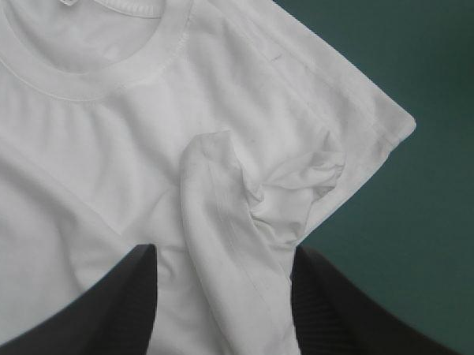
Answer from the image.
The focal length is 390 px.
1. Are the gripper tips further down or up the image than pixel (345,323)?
The gripper tips are further up in the image.
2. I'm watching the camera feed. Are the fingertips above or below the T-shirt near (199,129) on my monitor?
The fingertips appear below the T-shirt near (199,129) in the photo.
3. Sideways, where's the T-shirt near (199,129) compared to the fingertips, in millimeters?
Roughly 17mm left for the T-shirt near (199,129).
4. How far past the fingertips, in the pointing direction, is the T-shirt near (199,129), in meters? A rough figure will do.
Close to 0.17m.
